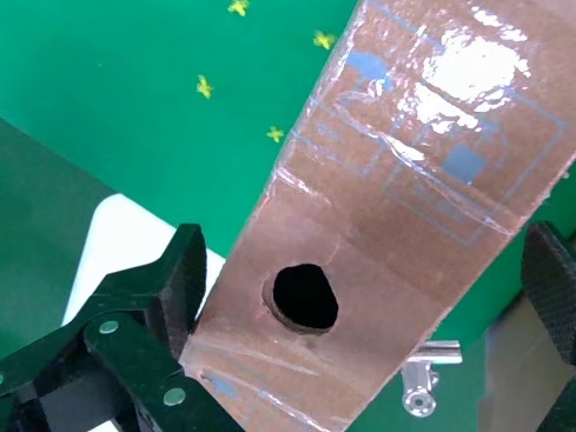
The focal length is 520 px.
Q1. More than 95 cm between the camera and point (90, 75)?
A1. No

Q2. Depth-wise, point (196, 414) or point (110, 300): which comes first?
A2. Closer: point (196, 414)

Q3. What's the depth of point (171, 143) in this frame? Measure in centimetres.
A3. Depth: 39.8 cm.

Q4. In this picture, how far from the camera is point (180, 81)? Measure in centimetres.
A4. 37.2 cm or so.

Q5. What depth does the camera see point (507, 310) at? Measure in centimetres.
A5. I'd say 35.6 cm.

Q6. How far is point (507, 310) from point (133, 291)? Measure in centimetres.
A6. It comes to 30.9 cm.

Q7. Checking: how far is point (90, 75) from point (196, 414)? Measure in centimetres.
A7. They're about 37.2 cm apart.

